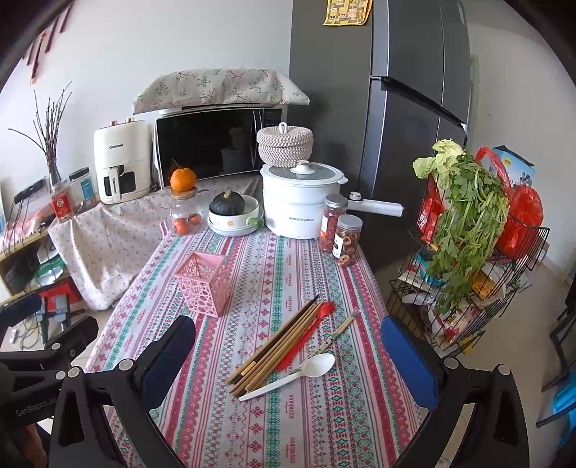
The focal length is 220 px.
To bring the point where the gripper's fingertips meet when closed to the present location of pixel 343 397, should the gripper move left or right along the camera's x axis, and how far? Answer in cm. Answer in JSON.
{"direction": "right", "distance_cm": 8.0}

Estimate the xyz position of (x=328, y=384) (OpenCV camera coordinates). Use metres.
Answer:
(0.061, 0.203, 0.298)

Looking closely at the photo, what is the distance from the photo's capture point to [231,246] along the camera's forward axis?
0.595m

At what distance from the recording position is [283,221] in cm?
59.8

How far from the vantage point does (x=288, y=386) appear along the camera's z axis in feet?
0.978

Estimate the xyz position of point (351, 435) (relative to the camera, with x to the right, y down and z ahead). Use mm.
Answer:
(86, 252, 222)

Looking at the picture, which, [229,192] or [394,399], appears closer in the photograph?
[394,399]

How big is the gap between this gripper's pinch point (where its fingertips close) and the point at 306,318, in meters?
0.294

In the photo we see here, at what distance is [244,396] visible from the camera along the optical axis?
27.0 centimetres

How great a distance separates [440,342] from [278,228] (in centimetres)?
53.7

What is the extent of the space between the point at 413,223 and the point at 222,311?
95.0 cm

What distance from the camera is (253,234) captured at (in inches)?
25.41

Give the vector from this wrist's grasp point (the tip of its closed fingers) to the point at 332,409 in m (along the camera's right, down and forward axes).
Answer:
(0.060, 0.189, 0.129)

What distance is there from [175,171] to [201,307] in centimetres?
41.1

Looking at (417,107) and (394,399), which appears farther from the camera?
(417,107)

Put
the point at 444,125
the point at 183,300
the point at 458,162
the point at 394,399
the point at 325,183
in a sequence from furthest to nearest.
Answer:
the point at 444,125 → the point at 325,183 → the point at 183,300 → the point at 458,162 → the point at 394,399

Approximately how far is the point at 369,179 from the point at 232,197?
1.470ft

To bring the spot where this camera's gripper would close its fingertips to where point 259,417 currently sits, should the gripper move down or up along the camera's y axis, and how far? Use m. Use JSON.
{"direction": "down", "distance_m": 0.197}

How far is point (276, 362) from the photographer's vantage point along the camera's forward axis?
328mm

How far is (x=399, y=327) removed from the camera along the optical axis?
9.0 cm

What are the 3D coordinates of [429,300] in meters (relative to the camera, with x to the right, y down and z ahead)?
(0.345, 0.115, 0.460)

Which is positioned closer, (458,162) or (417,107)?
(458,162)

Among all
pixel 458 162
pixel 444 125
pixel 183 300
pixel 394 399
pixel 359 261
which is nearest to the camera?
pixel 394 399

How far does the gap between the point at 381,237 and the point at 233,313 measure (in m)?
0.690

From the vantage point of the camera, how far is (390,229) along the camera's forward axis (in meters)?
0.869

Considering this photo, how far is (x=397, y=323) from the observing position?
3.65 inches

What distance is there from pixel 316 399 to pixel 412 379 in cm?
26.4
